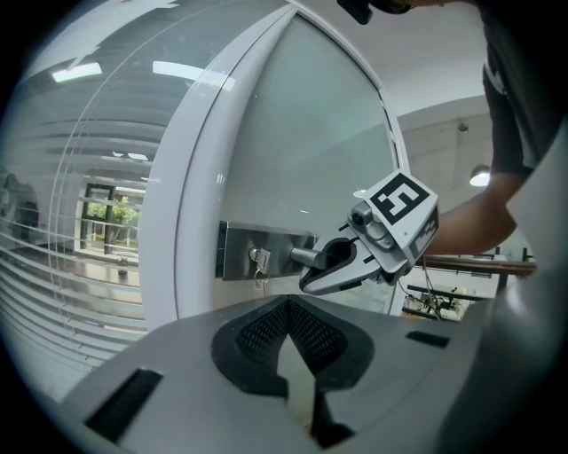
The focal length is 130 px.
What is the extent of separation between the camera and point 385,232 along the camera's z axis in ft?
0.453

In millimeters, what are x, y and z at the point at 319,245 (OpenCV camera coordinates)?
(53, 28, 200)

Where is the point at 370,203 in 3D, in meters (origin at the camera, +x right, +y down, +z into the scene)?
(0.108, -0.030, 0.151)

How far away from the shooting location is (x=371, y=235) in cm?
14.9

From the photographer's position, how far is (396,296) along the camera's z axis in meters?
0.619

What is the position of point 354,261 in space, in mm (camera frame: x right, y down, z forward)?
(83, 41, 148)

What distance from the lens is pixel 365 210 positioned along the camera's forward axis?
15.5 cm

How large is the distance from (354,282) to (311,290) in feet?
0.179

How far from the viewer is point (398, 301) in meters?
0.622

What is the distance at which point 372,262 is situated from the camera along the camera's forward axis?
0.140 meters

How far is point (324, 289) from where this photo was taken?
0.154 m

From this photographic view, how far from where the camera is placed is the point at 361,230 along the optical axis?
166mm

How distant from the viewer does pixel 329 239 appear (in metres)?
0.198

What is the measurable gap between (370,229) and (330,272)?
7.5cm
